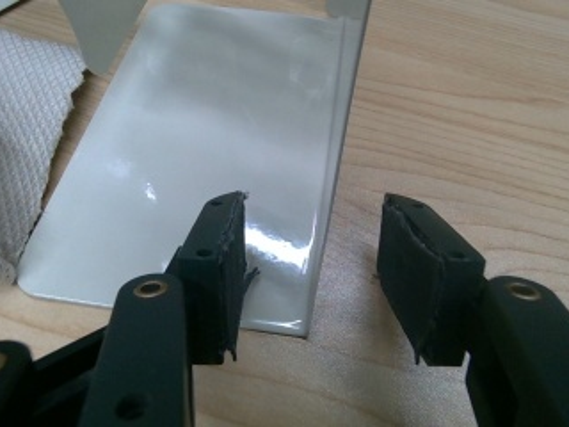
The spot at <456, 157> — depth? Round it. Roughly 13cm
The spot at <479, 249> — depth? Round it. Roughly 11cm
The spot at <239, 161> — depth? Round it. Roughly 13cm
